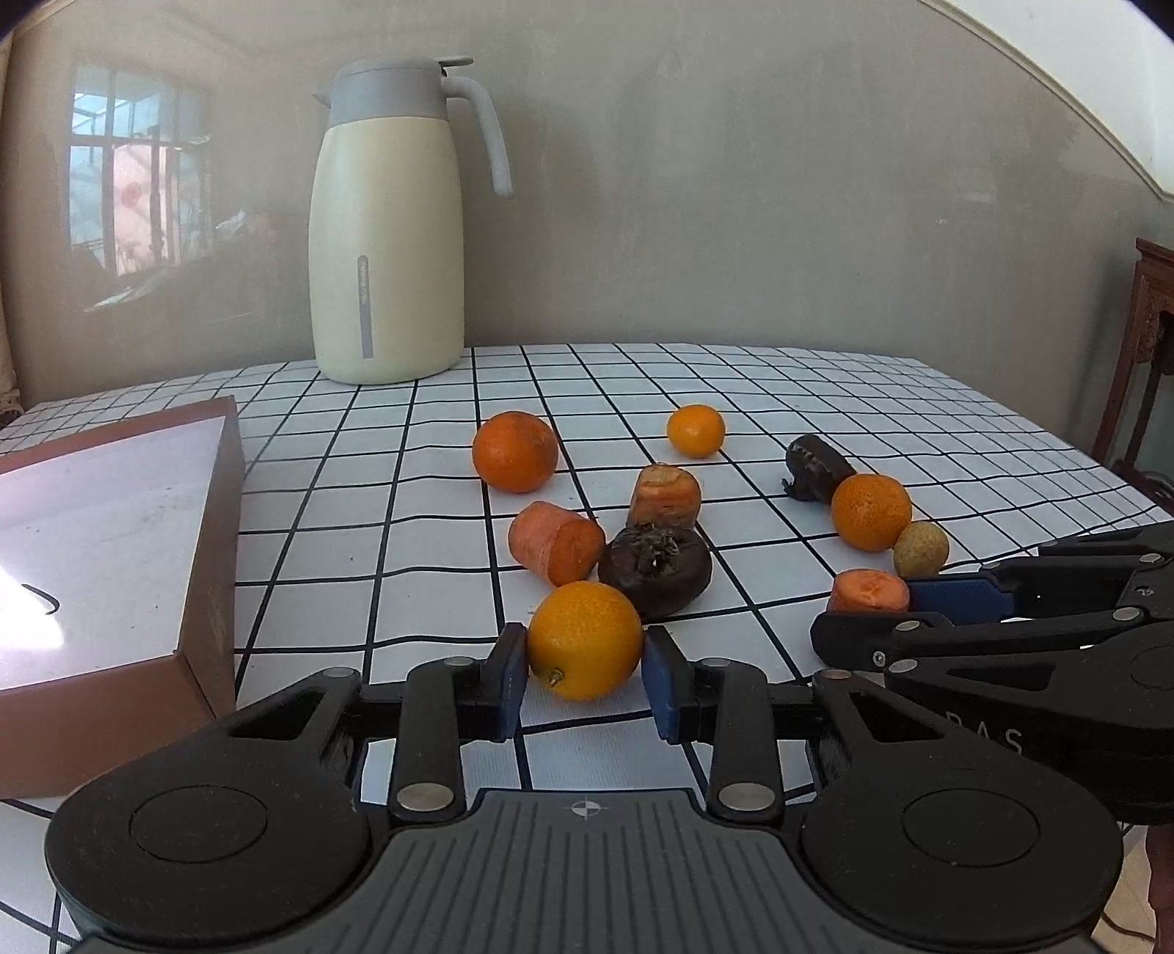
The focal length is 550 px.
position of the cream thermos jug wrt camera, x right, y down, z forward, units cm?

(-14.6, -22.0, 33.6)

